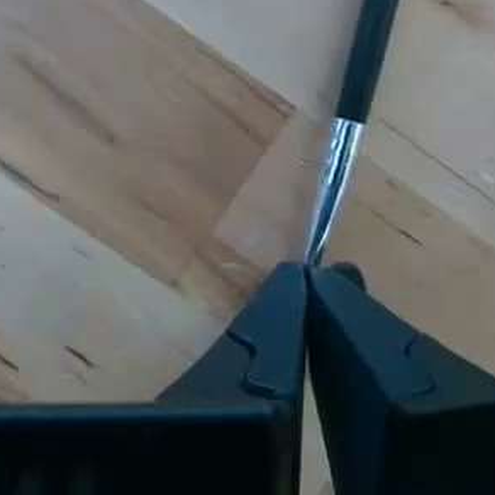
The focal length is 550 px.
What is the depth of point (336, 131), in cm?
8.9
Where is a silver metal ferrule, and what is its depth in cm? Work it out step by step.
Position in the image: (344, 141)
Edges: (318, 265), (349, 121)
Size in pixels = √((349 - 318)² + (265 - 121)²) = 147 px
Actual size ≈ 2.4 cm
Depth = focal length × actual size / size in pixels = 550 × 2.4 / 147 = 9.0 cm
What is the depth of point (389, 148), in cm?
9.0
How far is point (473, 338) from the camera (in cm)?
9.5
